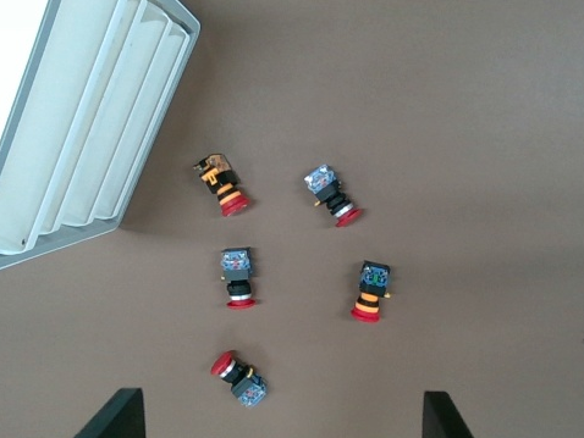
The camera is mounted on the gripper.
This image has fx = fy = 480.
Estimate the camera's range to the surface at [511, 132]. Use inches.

23.2

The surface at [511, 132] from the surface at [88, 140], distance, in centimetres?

49.1

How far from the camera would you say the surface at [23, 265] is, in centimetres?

66.3

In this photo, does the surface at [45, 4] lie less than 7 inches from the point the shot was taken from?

no

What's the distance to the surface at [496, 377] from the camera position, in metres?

0.632

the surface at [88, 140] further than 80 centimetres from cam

no

